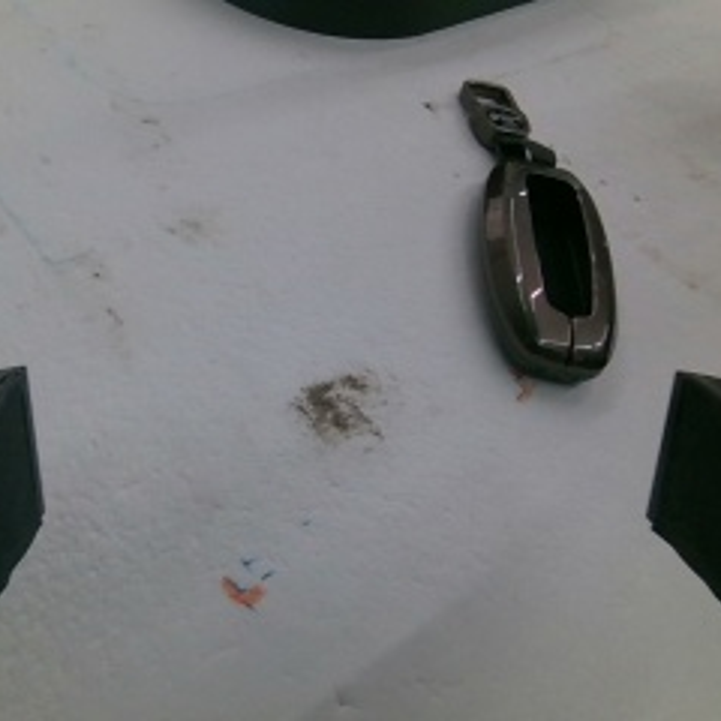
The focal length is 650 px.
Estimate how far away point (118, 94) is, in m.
0.236
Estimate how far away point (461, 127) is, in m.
0.262
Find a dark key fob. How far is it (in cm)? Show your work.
Location: (548, 253)
Endpoints: (483, 237), (599, 221)
Size in pixels = sqrt((599 - 483)**2 + (237 - 221)**2) = 117 px
Actual size ~ 3.8 cm
Depth = focal length * actual size / size in pixels = 650 * 3.8 / 117 = 21.1 cm
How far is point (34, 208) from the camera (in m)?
0.195
